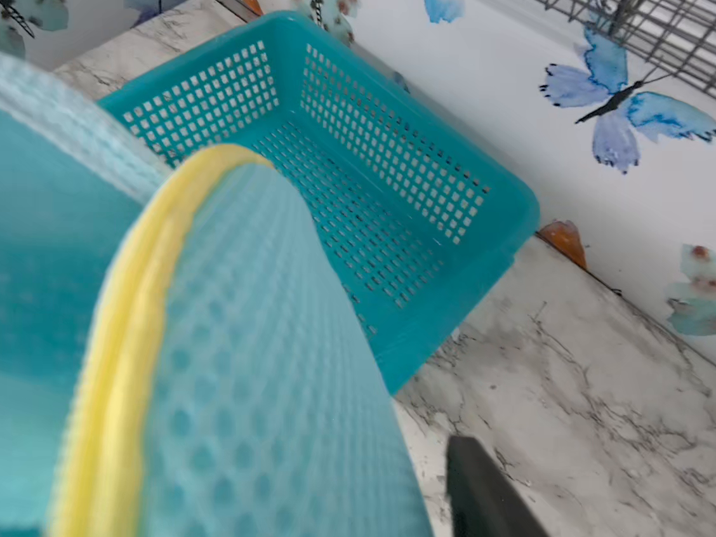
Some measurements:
Prompt: What's the fingertip-to-target distance if the target is the rigid teal basket located at column 423, row 215 in centimetres? Answer in JSON.
Response: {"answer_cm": 36.5}

